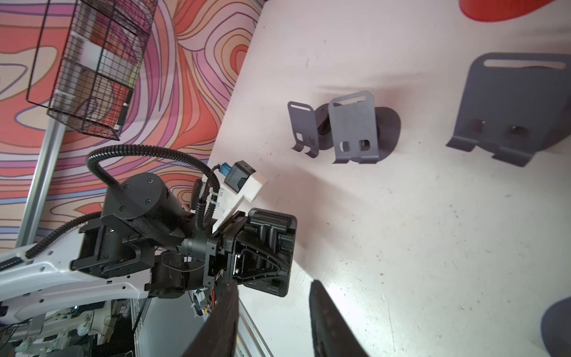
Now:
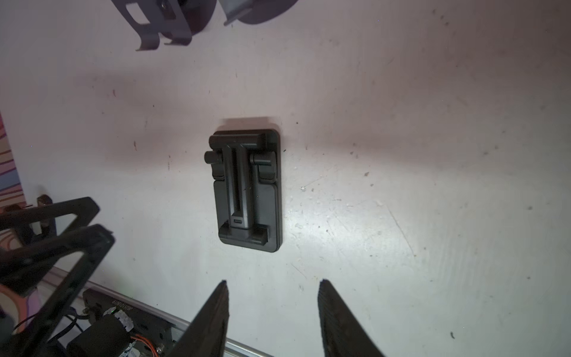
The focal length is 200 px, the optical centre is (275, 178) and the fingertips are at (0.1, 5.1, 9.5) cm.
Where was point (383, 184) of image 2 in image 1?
[389, 286]
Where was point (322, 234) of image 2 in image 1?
[341, 295]
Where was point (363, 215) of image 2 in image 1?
[370, 299]
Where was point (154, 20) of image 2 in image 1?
[305, 140]
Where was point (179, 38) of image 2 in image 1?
[311, 152]
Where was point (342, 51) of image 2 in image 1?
[392, 198]
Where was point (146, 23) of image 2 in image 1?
[301, 140]
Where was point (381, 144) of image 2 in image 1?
[397, 261]
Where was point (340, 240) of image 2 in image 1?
[350, 306]
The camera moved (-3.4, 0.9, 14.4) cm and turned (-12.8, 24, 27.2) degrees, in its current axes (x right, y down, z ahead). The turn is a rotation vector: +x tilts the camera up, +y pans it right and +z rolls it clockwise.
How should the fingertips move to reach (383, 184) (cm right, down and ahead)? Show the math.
Match in image 1: (389, 286)
Lens distortion: small
Corrected for the turn = (389, 286) rotated by (12.8, -24, -27.2) degrees = (313, 191)
Disparity in x = 313 - 383 = -70 px
Pixels from centre = 313 - 275 = 38 px
Depth = (focal length * move right - pixels from centre * move ahead) / disparity = (200 * (-3.4) - 38 * 14.4) / (-70) = (-680 - 547.2) / (-70) = -1227.2 / (-70) = 17.5 cm
Right of the camera = (x - centre x) * depth / focal length = (383 - 275) * 17.5 / 200 = 9.4 cm
Down from the camera = (y - centre y) * depth / focal length = (184 - 178) * 17.5 / 200 = 0.5 cm
From the fingertips = (right, down, depth) - fingertips = (9.4, 0.5, 17.5) - (0.1, 5.1, 9.5) = (9.3, -4.6, 8.0) cm
Would closing now pinch that exact spot? no
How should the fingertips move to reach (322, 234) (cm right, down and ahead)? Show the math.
Match in image 1: (341, 295)
Lens distortion: small, but non-square pixels can throw off triangulation
Depth: about 19.5 cm
Right of the camera: about 4.5 cm
Down from the camera: about 5.1 cm
From the fingertips = (right, down, depth) - fingertips = (4.5, 5.1, 19.5) - (0.1, 5.1, 9.5) = (4.4, 0.0, 10.0) cm
Would closing now pinch that exact spot? no
